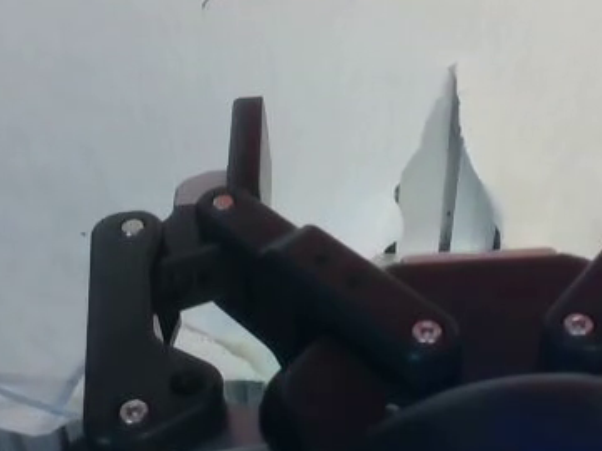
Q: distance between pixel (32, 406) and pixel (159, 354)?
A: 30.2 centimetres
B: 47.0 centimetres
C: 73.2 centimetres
C

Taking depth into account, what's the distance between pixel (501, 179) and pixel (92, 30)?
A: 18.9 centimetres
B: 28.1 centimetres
B

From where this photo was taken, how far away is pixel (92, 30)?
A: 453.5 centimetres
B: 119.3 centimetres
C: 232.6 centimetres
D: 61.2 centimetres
D

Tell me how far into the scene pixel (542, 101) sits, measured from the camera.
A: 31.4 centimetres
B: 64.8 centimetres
B

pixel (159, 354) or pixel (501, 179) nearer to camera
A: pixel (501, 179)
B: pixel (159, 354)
B

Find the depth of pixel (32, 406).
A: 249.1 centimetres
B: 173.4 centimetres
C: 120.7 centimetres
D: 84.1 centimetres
D

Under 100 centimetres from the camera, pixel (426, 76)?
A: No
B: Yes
B

